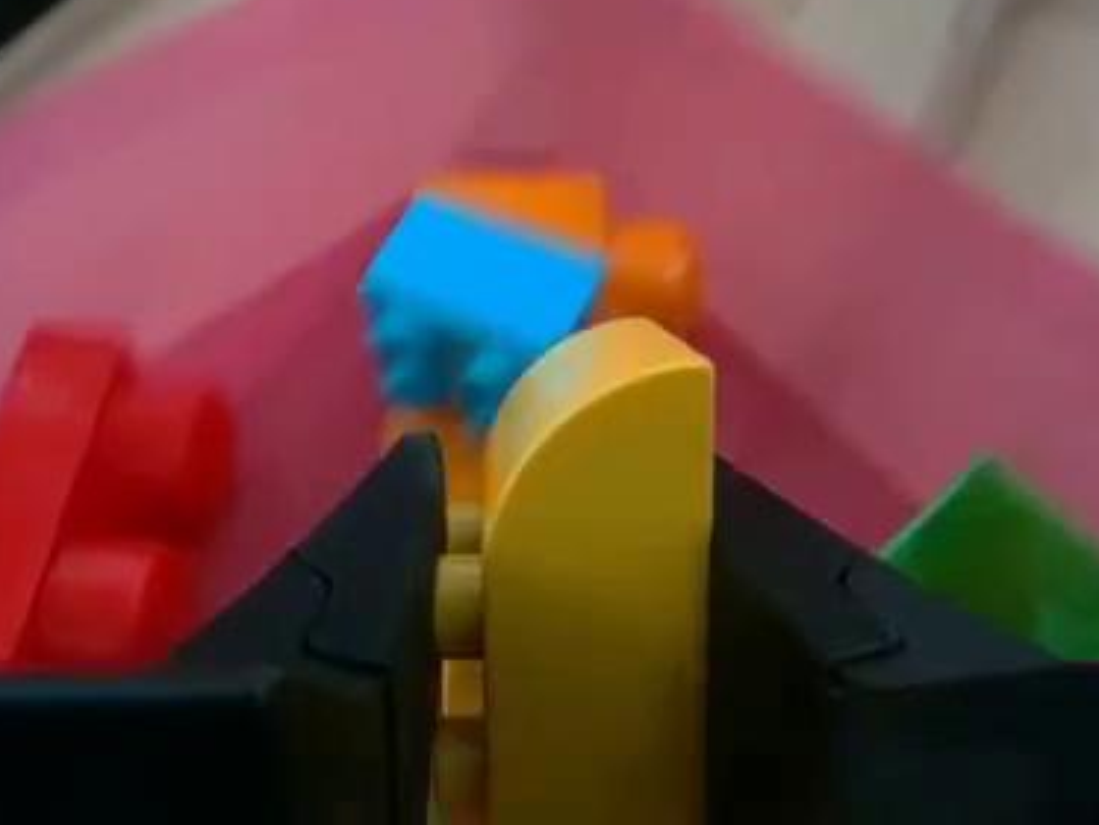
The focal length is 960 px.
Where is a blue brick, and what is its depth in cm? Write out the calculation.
Position in the image: (481, 293)
Edges: (439, 405), (502, 224)
Size in the image = √((502 − 439)² + (405 − 224)²) = 192 px
Real size ≈ 2.9 cm
Depth = focal length × real size ÷ size in the image = 960 × 2.9 ÷ 192 = 14.5 cm
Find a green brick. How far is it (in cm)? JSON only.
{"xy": [991, 546], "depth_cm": 14.5}
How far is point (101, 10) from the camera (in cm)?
27.5
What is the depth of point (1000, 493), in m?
0.146
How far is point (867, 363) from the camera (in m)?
0.202
